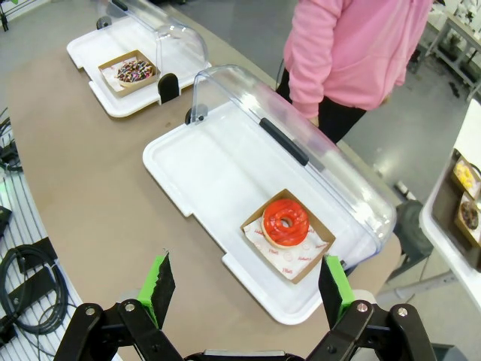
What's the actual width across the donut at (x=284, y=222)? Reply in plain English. Around 3.5 inches across.
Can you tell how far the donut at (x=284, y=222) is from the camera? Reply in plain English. Depth: 19.9 inches.
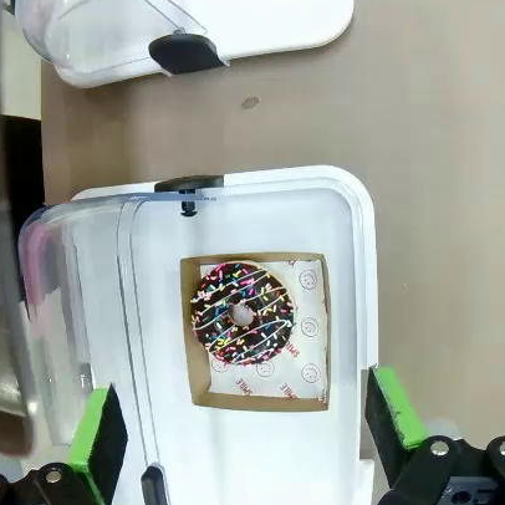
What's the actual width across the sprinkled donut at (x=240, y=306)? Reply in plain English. Around 3.6 inches across.
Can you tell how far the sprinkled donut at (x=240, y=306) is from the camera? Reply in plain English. Depth: 14.9 inches.
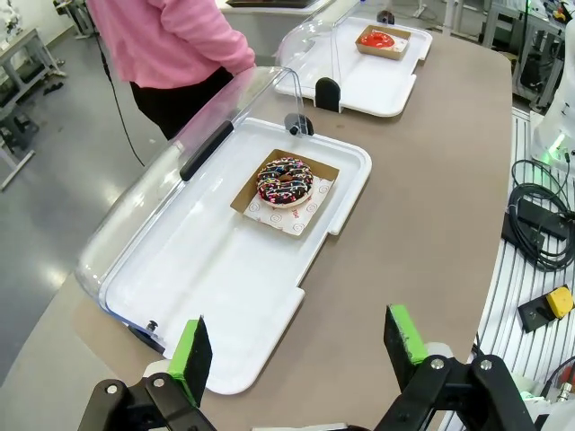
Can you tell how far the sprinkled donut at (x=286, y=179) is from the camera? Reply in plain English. Depth: 20.5 inches.
